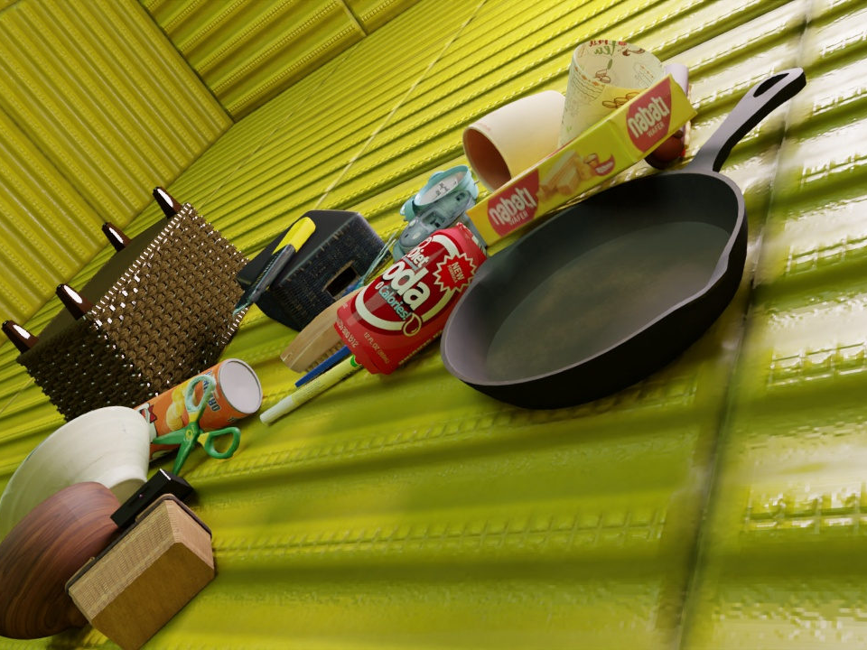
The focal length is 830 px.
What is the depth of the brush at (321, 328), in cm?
84.2
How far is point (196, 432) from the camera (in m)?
0.837
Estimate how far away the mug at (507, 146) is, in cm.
88.7
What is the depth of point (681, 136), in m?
0.732
